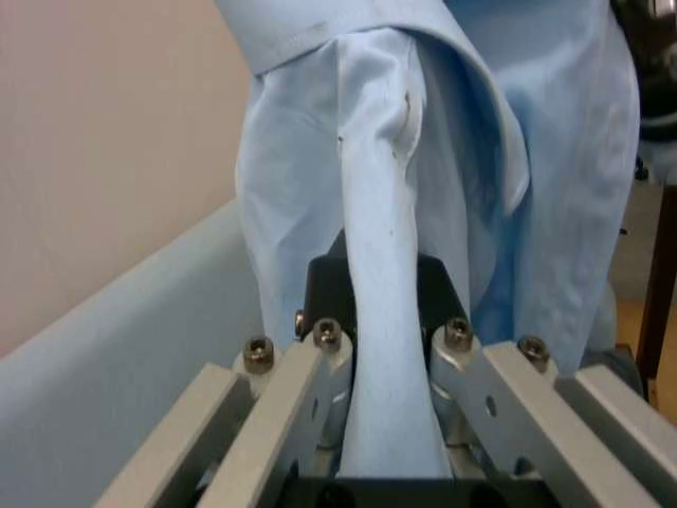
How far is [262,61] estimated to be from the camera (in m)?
0.146

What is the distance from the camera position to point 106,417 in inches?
20.16

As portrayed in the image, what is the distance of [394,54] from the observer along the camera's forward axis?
0.433 feet

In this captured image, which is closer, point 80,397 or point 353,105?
point 353,105

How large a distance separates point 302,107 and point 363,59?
0.104ft

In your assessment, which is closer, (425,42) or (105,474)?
(425,42)

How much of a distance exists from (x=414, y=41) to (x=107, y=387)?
57.3cm

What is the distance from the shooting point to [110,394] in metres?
0.517

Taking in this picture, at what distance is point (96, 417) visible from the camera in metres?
0.504

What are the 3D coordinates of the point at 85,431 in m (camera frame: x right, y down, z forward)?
(-0.362, 0.191, 0.492)

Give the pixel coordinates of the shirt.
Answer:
[423,160]

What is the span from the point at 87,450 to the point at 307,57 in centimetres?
56.8

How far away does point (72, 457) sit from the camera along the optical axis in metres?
0.480

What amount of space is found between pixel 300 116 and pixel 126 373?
0.528m

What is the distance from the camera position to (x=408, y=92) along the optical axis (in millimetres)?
128

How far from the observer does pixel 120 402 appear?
20.75 inches

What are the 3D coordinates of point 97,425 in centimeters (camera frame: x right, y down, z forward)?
(-35.2, 19.0, 50.4)

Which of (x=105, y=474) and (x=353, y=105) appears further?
(x=105, y=474)
